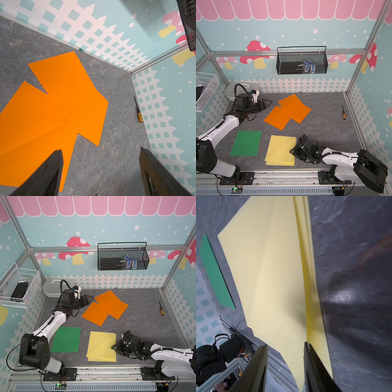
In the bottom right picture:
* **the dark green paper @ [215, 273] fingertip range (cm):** 32
